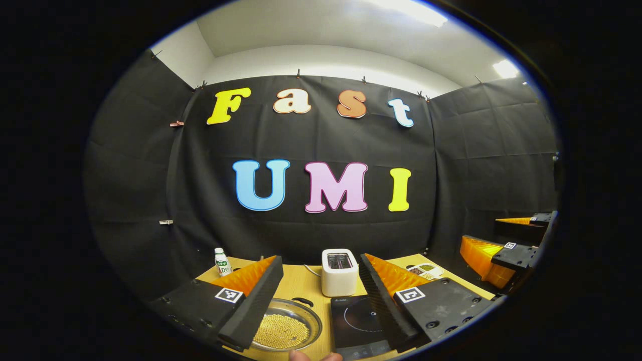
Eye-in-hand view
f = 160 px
* **the spot at pixel (300, 227) camera range:** 872 millimetres
* **the spot at pixel (191, 214) depth value:** 775 millimetres
* **est. distance the table located at (301, 281) to the white toaster located at (339, 271):** 262 millimetres
